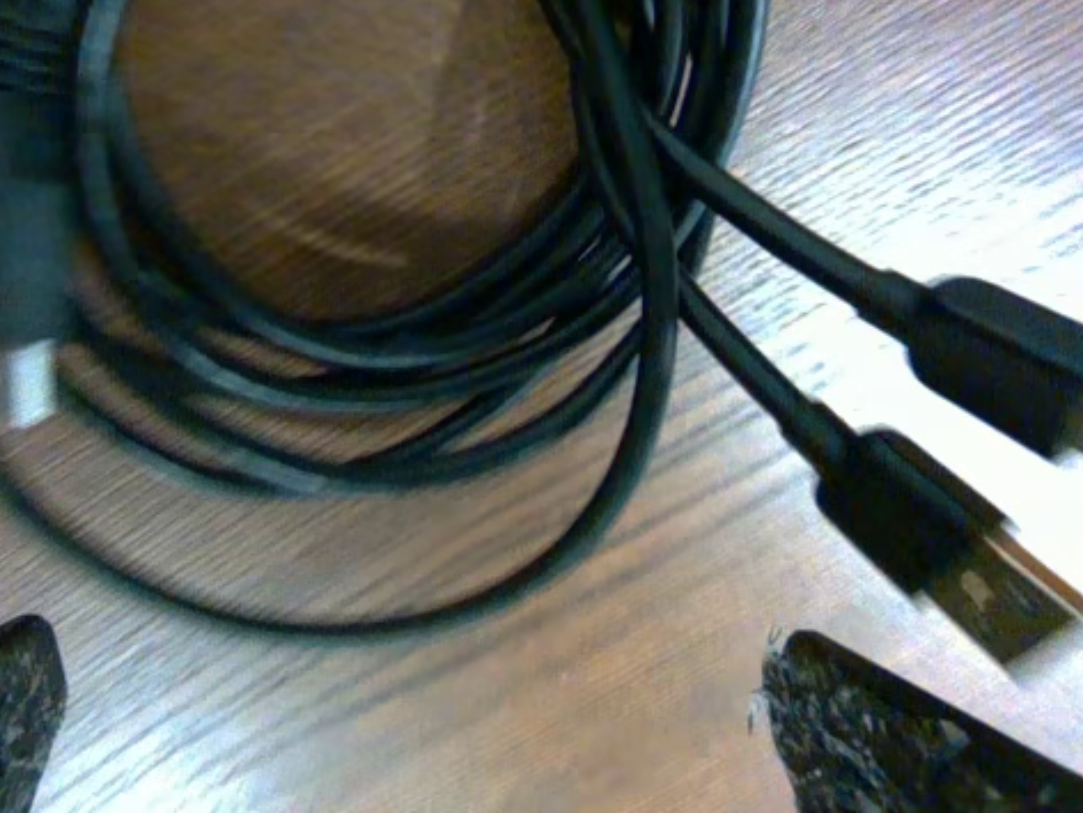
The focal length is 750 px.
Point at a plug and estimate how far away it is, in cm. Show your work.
Location: (928, 529)
Endpoints: (915, 595), (995, 507)
Span in pixels = √((995 - 915)² + (595 - 507)²) = 119 px
Actual span ≈ 1.4 cm
Depth = focal length · actual span / span in pixels = 750 · 1.4 / 119 = 8.8 cm
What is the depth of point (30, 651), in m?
0.087
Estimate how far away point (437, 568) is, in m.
0.165
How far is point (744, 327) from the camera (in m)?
0.156
